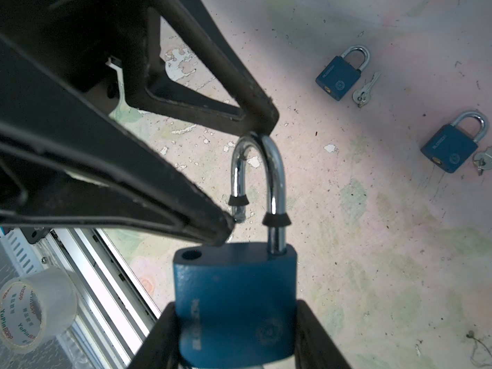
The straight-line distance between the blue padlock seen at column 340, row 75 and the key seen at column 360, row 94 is 34mm.
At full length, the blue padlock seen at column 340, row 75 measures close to 70mm.
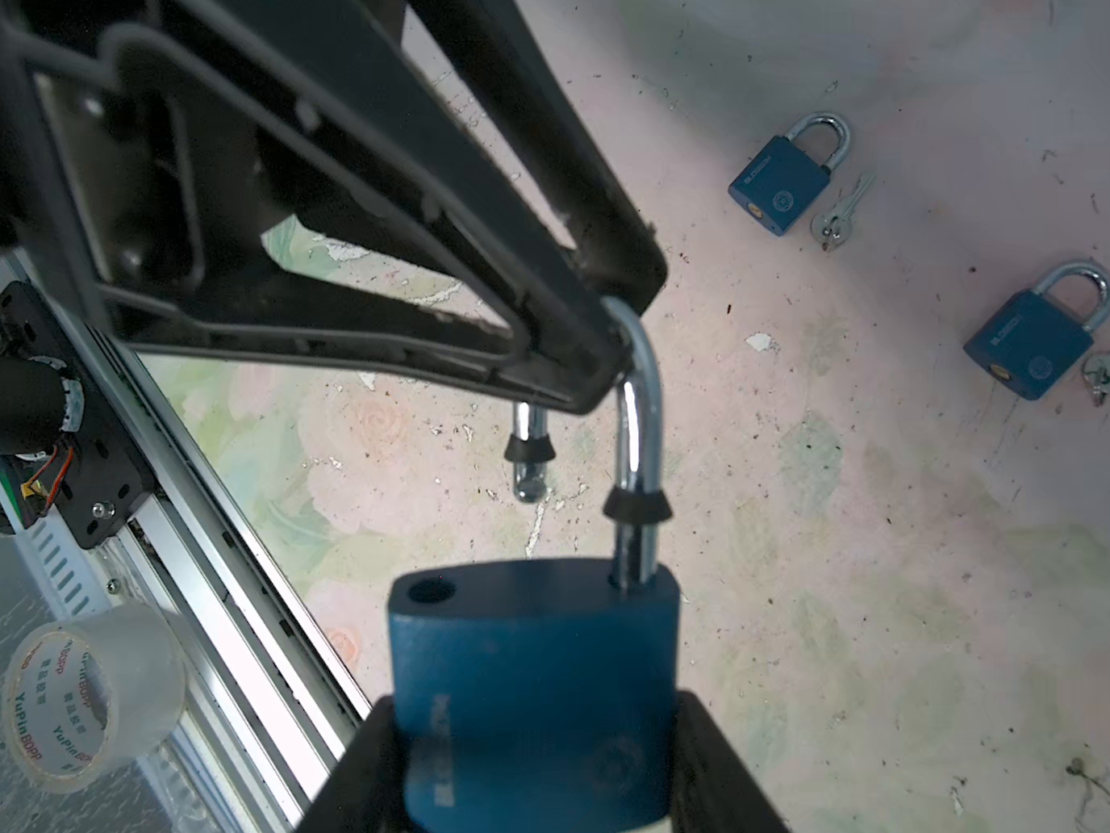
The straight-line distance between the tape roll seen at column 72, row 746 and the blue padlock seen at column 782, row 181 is 536mm.
